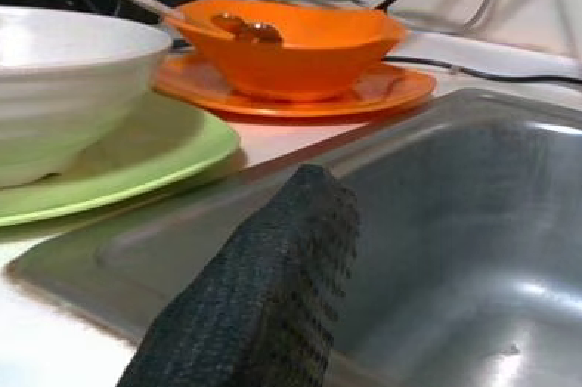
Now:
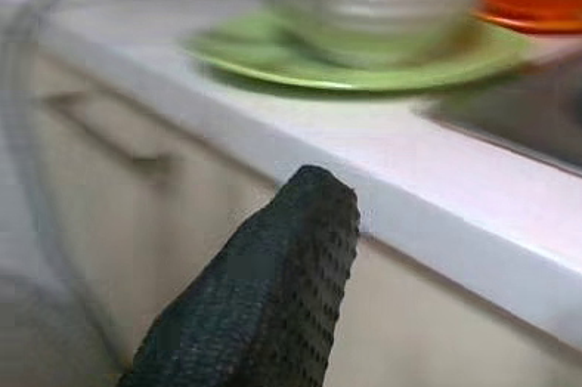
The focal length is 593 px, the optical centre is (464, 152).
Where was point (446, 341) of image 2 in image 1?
out of view
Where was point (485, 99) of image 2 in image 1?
[137, 227]
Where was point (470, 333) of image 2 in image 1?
out of view
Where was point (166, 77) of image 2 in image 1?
out of view
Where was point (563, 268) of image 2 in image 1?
out of view
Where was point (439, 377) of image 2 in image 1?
out of view
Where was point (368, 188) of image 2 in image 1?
out of view
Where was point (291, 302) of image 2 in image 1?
on the gripper
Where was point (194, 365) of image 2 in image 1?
on the gripper
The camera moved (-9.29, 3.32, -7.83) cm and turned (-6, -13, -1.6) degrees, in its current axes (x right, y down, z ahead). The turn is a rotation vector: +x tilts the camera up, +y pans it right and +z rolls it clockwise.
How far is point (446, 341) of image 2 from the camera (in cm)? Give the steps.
Same point in image 1: out of view, so can't triangulate
Depth: about 29.6 cm
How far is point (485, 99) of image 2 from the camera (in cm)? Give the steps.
Same point in image 1: (137, 227)
Lens distortion: small
With the camera's turn undone = (137, 227) rotated by (6, 13, 1.6) degrees = (296, 154)
Parallax in x = 296 - 485 = -189 px
Pixels from centre = 296 - 464 = -168 px
Depth = (focal length * move right - pixels from centre * move ahead) / parallax = (593 * (-9.29) - (-168) * (-7.83)) / (-189) = (-5508.97 - 1315.44) / (-189) = -6824.41 / (-189) = 36.1 cm
